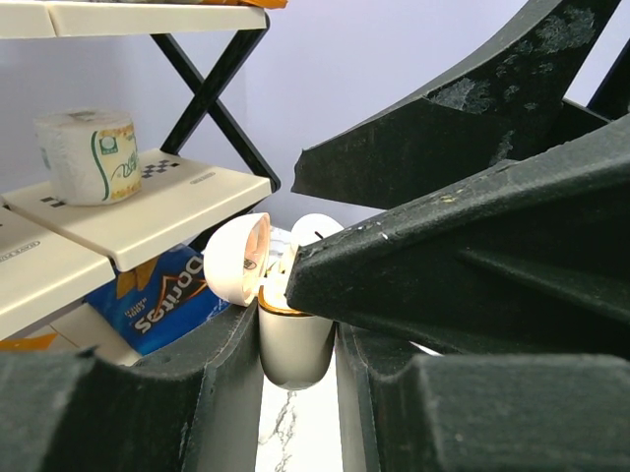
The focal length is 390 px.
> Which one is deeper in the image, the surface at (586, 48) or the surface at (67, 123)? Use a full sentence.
From the camera's viewpoint, the farther of the surface at (67, 123) and the surface at (586, 48) is the surface at (67, 123).
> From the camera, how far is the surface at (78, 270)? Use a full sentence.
In camera coordinates, the surface at (78, 270) has a depth of 33.3 centimeters.
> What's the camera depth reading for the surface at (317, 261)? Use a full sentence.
The z-distance from the camera to the surface at (317, 261) is 7.8 centimeters.
